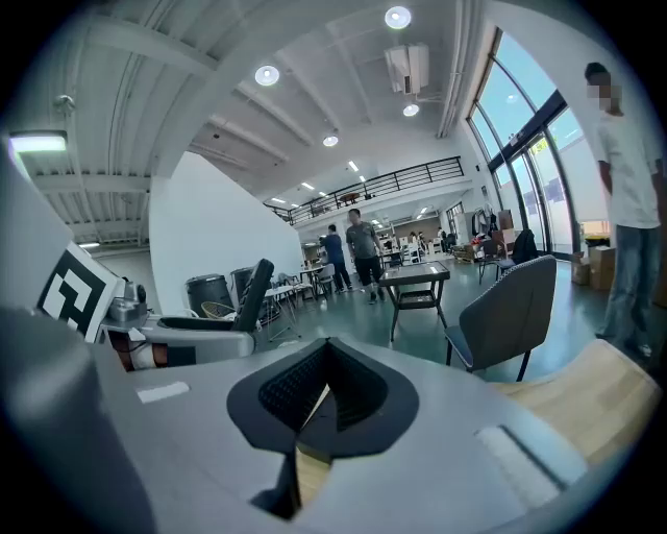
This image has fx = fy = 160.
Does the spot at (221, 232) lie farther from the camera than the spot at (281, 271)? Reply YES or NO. NO.
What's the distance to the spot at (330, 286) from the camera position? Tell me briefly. The depth is 13.2 ft.
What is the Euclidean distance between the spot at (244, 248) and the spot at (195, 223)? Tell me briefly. Best guess: 3.7 ft.
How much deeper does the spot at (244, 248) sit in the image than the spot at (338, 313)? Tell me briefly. It's 1.9 ft farther away.
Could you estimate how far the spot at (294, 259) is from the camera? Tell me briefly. Close to 15.6 ft.
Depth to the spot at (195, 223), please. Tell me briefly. Estimated at 7.1 ft.
